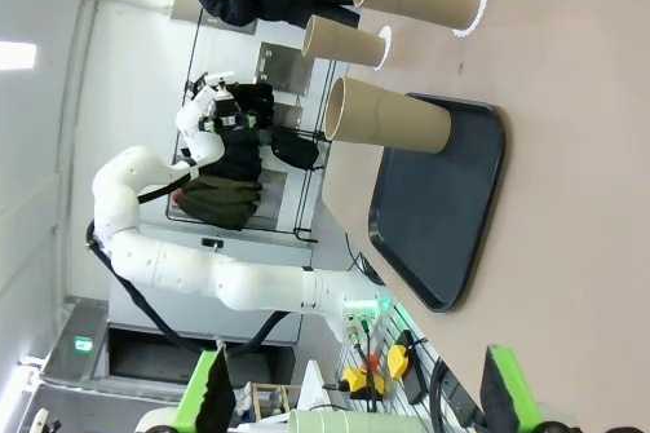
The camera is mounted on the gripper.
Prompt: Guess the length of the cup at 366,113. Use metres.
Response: 0.171

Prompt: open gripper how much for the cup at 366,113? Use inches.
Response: 2.8

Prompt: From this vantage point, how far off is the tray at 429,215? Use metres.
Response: 0.646

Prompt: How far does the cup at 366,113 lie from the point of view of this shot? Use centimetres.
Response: 56.7

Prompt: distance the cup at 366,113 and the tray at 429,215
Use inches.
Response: 6.8

